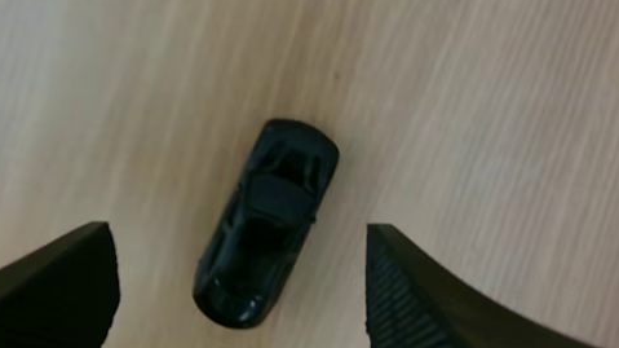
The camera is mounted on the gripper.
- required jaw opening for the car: 28mm
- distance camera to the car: 160mm
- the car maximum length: 72mm
